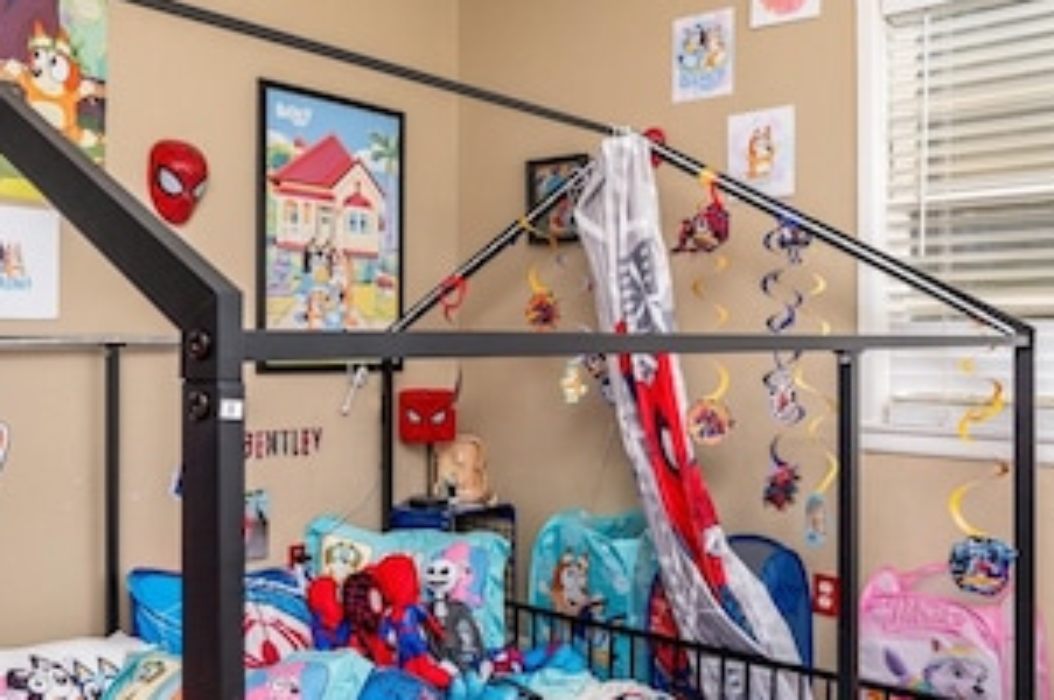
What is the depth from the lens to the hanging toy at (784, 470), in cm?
268.6
